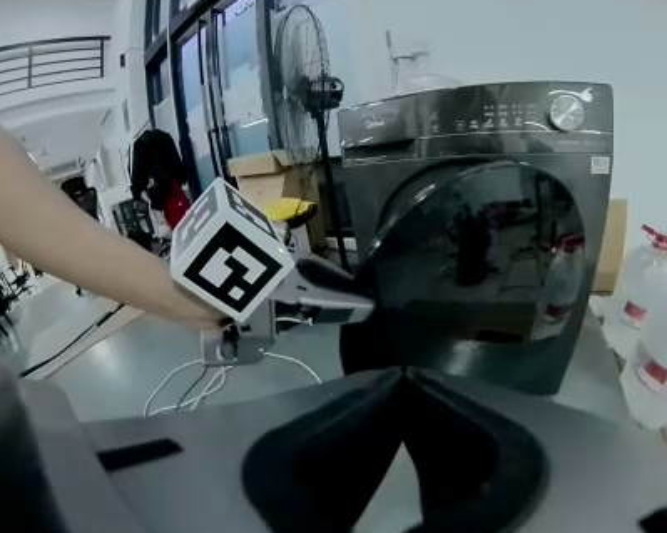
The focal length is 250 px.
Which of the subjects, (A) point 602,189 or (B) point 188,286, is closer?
(B) point 188,286

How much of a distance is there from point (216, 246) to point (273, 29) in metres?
2.467

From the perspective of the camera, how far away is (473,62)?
0.821m

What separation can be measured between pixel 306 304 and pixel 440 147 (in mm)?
412

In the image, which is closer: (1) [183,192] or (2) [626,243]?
(2) [626,243]

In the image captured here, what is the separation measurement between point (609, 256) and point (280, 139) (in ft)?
7.926

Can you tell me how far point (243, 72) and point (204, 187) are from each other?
145.7cm

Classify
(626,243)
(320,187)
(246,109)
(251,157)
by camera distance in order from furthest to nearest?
(246,109), (320,187), (251,157), (626,243)

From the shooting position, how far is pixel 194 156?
286.2 centimetres

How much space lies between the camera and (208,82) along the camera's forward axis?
2213 millimetres

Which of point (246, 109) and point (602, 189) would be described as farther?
point (246, 109)

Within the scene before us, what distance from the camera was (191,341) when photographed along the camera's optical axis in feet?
4.338

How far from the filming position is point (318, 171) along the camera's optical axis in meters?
1.753

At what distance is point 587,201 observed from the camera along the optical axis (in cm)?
31.6

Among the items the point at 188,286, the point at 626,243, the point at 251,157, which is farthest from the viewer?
the point at 251,157

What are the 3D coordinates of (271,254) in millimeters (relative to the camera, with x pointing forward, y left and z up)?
(193, 46, 8)

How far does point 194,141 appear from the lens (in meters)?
2.746

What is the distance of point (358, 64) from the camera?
1.126 m

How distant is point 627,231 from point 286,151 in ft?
6.436

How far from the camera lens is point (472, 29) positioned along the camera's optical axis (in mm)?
748

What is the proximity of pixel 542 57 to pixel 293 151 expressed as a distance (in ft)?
4.697

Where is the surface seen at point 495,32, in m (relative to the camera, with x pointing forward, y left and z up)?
(0.697, -0.656, 1.060)

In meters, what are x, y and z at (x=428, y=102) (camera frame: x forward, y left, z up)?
(0.415, -0.174, 0.327)
